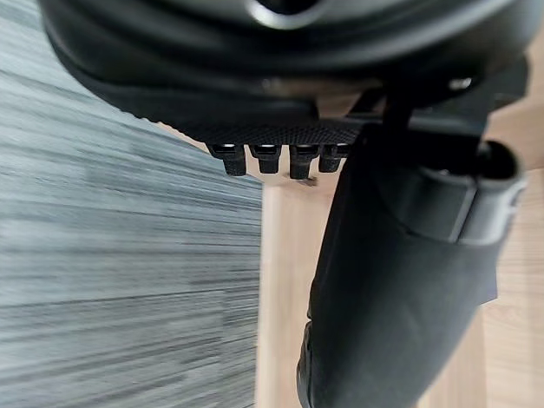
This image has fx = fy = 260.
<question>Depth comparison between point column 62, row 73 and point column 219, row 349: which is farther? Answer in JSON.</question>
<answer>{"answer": "point column 219, row 349"}</answer>
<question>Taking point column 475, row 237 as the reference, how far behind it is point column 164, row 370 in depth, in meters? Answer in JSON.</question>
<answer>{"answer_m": 0.543}</answer>
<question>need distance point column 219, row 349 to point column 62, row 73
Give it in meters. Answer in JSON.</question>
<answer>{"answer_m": 0.717}</answer>
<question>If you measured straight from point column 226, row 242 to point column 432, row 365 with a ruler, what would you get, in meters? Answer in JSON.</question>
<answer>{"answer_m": 0.700}</answer>
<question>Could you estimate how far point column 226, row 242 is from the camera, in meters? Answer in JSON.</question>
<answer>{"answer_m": 0.728}</answer>
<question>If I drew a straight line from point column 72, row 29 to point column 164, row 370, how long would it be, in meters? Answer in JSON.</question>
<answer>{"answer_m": 0.710}</answer>
